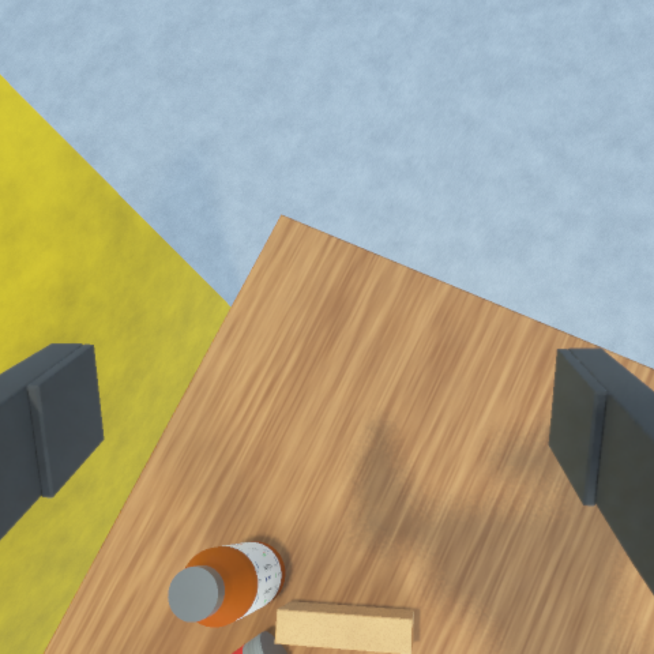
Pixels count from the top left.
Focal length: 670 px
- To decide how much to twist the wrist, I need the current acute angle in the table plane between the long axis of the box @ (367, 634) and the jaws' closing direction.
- 2 degrees
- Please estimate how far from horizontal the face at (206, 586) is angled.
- 0 degrees
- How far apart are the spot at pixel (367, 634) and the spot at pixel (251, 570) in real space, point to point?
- 0.094 m
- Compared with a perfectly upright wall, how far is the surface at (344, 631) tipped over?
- 90 degrees
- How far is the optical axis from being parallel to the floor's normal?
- 18 degrees
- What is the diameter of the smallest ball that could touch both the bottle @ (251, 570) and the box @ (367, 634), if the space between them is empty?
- 0.010 m
